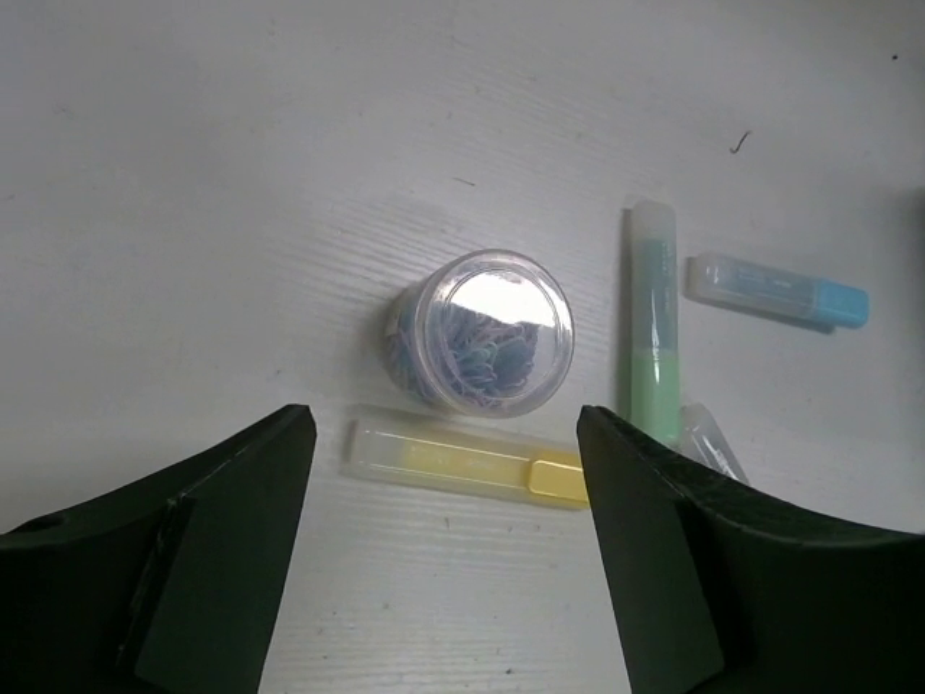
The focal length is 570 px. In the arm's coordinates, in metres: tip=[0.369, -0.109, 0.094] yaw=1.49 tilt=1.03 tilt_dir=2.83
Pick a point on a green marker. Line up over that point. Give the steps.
Green marker: at (654, 237)
Spot straight below the gripper: (375, 415)
Error right in the picture ≈ 0.132 m
Error up in the picture ≈ 0.085 m
Picture right, in the arm's axes = (cos(yaw), sin(yaw)) = (cos(1.49), sin(1.49)) = (0.081, 0.997)
Picture up, in the arm's axes = (-sin(yaw), cos(yaw)) = (-0.997, 0.081)
Move = error right * picture right + error up * picture up = 0.132 * (0.081, 0.997) + 0.085 * (-0.997, 0.081) = (-0.074, 0.138) m
Target = tip + move = (0.369, -0.109) + (-0.074, 0.138) = (0.295, 0.029) m
Distance to move = sqrt((-0.074)^2 + 0.138^2) = 0.157 m
Lined up already (within 0.02 m)? 0.157 >= 0.02, so no
